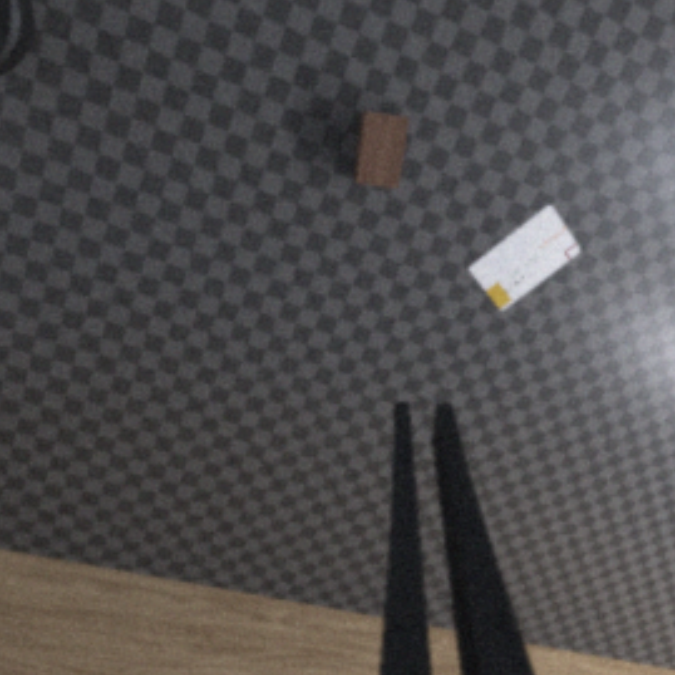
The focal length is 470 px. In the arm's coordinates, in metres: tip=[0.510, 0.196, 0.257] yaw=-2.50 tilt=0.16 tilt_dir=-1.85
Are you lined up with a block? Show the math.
Block: pixel (380, 149)
Going straight down, the gripper lands at: (342, 189)
Gap right in the image ≈ 0.025 m
Gap up in the image ≈ 0.033 m
Image right, in the arm's axes = (cos(yaw), sin(yaw)) = (cos(-2.50), sin(-2.50)) = (-0.801, -0.598)
Image up, in the arm's axes = (-sin(yaw), cos(yaw)) = (0.598, -0.801)
Move = gap right × image right + gap up × image up = 0.025 × (-0.801, -0.598) + 0.033 × (0.598, -0.801) = (0.000, -0.041) m
Target = tip + move = (0.510, 0.196) + (0.000, -0.041) = (0.510, 0.155) m
Distance to move = √(0.000² + (-0.041)²) = 0.041 m
Lined up (within 0.02 m)? 0.041 ≥ 0.02, so no
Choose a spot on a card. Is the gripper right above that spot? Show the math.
Card: pixel (525, 257)
Going straight down, the gripper lands at: (342, 189)
Gap right in the image ≈ 0.158 m
Gap up in the image ≈ -0.058 m
Image right, in the arm's axes = (cos(yaw), sin(yaw)) = (cos(-2.50), sin(-2.50)) = (-0.801, -0.598)
Image up, in the arm's axes = (-sin(yaw), cos(yaw)) = (0.598, -0.801)
Move = gap right × image right + gap up × image up = 0.158 × (-0.801, -0.598) + (-0.058) × (0.598, -0.801) = (-0.161, -0.048) m
Target = tip + move = (0.510, 0.196) + (-0.161, -0.048) = (0.349, 0.148) m
Distance to move = √((-0.161)² + (-0.048)²) = 0.168 m
Lined up (within 0.02 m)? 0.168 ≥ 0.02, so no
